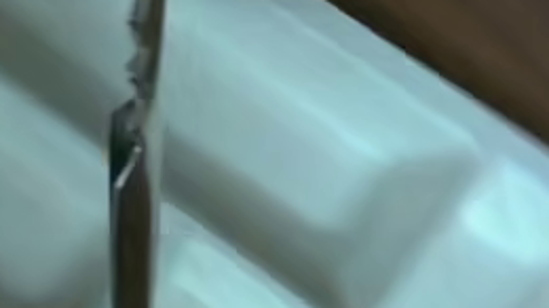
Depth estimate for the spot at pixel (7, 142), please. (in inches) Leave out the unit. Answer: 12.0
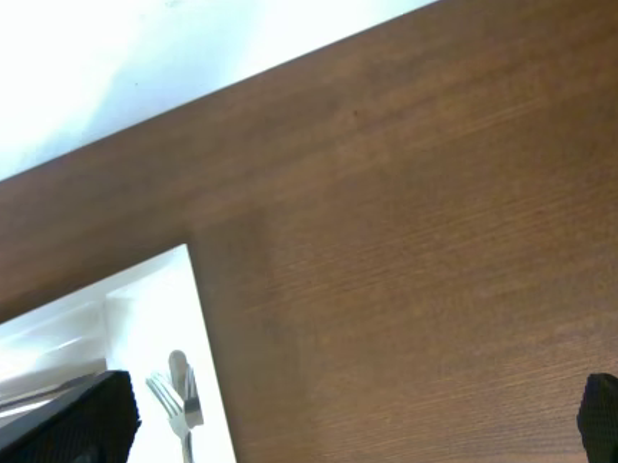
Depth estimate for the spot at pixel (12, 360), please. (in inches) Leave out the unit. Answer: 18.8
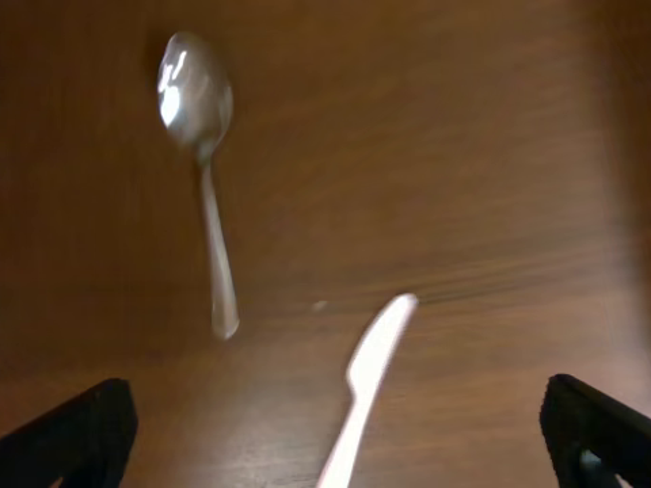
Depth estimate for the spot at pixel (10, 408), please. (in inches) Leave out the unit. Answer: 14.0
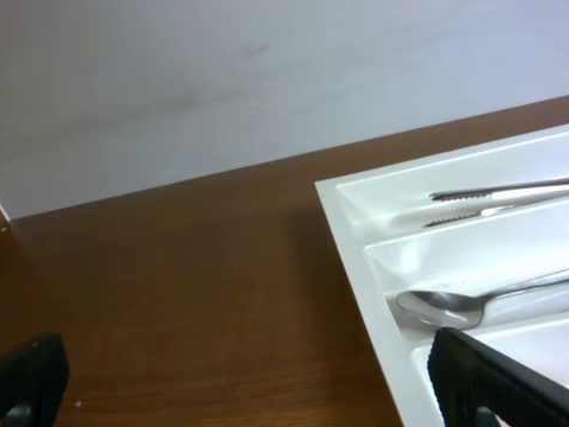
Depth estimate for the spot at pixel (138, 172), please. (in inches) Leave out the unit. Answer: 25.0
